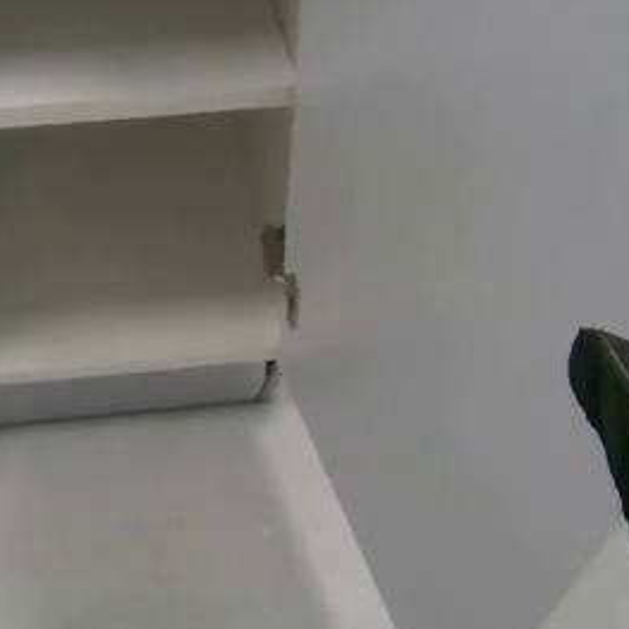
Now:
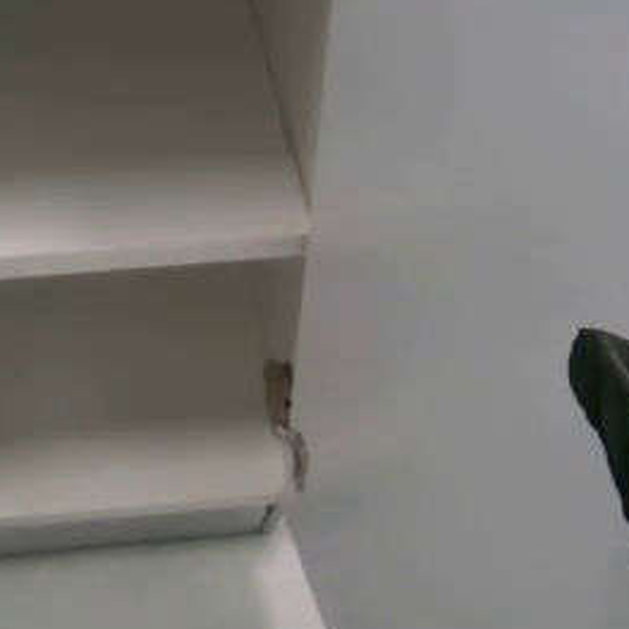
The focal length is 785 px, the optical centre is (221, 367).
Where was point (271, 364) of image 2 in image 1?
[267, 229]
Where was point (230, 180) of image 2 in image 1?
[228, 50]
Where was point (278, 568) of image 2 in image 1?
[281, 428]
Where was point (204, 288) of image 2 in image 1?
[207, 190]
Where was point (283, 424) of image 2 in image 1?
[278, 273]
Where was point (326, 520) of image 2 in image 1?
[313, 341]
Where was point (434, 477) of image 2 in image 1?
[389, 229]
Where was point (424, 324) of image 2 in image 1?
[377, 103]
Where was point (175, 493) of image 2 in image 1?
[185, 350]
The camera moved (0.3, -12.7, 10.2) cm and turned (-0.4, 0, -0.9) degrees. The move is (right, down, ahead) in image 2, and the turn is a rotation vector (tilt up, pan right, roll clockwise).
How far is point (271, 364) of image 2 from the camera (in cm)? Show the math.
Same point in image 1: (267, 229)
Lens distortion: small
With the camera's turn undone = (267, 229) rotated by (0.4, 0, 0.9) degrees = (269, 224)
Disparity in y = 224 - 364 = -140 px
Pixels from centre = 224 - 367 = -143 px
Depth = (focal length × move down - pixels from centre × move ahead) / disparity = (785 × (-12.7) - (-143) × 10.2) / (-140) = (-9969.5 - (-1458.6)) / (-140) = -8510.9 / (-140) = 60.8 cm
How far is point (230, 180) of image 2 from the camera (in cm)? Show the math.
Same point in image 1: (228, 50)
Lens distortion: small
With the camera's turn undone = (228, 50) rotated by (0.4, 0, 0.9) degrees = (233, 44)
Disparity in y = 44 - 180 = -136 px
Pixels from centre = 44 - 367 = -323 px
Depth = (focal length × move down - pixels from centre × move ahead) / disparity = (785 × (-12.7) - (-323) × 10.2) / (-136) = (-9969.5 - (-3294.6)) / (-136) = -6674.9 / (-136) = 49.1 cm
